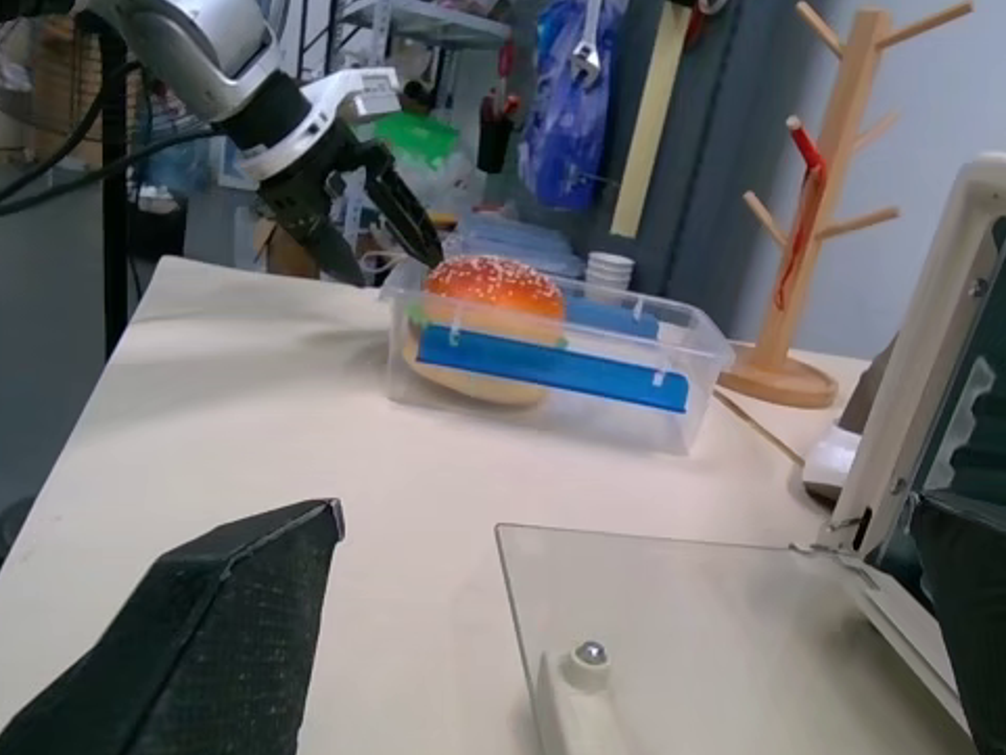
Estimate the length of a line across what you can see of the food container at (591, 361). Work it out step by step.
Real size ≈ 18.4 cm
Endpoints: (392, 325), (715, 384)
Size in the image = √((715 − 392)² + (384 − 325)²) = 328 px
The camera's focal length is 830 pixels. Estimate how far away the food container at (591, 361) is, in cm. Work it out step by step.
Distance from the camera = focal length × real size ÷ size in the image = 830 × 18.4 ÷ 328 = 46.6 cm
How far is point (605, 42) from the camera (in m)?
1.204
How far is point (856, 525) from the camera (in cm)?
33.8
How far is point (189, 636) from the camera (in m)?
0.065
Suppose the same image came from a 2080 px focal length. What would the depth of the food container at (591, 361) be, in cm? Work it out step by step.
Distance from the camera = focal length × real size ÷ size in the image = 2080 × 18.4 ÷ 328 = 116.7 cm
